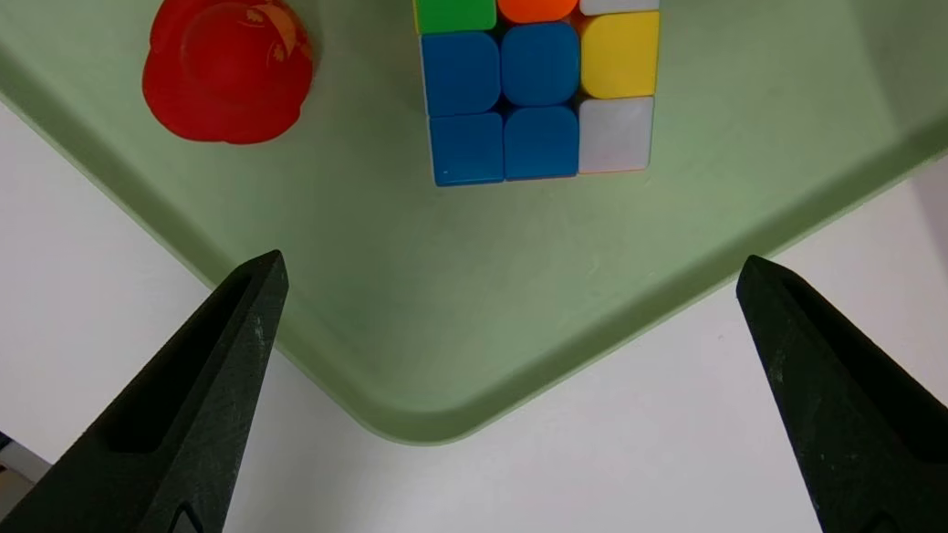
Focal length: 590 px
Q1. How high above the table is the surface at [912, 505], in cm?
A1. 15.7cm

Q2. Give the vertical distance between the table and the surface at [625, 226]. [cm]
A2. 0.0cm

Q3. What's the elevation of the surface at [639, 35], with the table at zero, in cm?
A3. 5.8cm

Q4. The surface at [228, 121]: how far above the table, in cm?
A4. 2.4cm

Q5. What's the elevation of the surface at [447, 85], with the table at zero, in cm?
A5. 5.8cm

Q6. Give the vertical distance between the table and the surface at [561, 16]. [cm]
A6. 5.8cm

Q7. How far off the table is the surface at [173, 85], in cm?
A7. 2.6cm

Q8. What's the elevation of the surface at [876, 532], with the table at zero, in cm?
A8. 15.4cm

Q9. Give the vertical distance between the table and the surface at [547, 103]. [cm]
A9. 5.8cm

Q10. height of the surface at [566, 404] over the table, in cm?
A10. 0.0cm

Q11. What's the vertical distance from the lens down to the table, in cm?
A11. 20.5cm

